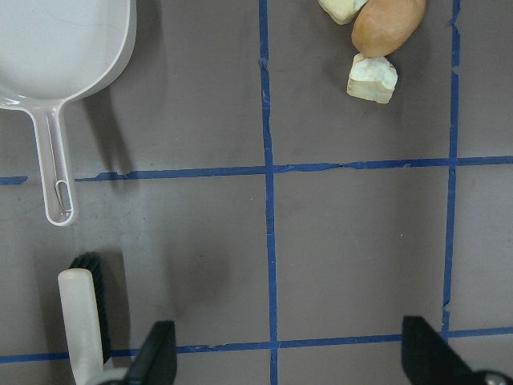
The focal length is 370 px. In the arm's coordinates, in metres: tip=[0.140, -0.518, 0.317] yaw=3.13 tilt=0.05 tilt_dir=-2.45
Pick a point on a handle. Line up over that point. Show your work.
Handle: at (58, 182)
Going straight down, the gripper lands at: (259, 217)
Offset right in the image ≈ -0.214 m
Offset up in the image ≈ 0.055 m
Image right, in the arm's axes = (cos(yaw), sin(yaw)) = (cos(3.13), sin(3.13)) = (-1.000, 0.012)
Image up, in the arm's axes = (-sin(yaw), cos(yaw)) = (-0.012, -1.000)
Move = offset right · image right + offset up · image up = -0.214 · (-1.000, 0.012) + 0.055 · (-0.012, -1.000) = (0.213, -0.058) m
Goal = tip + move = (0.140, -0.518) + (0.213, -0.058) = (0.353, -0.576) m
Length of the move = √(0.213² + (-0.058)²) = 0.221 m
Lined up before moving (within 0.02 m)? 0.221 ≥ 0.02, so no
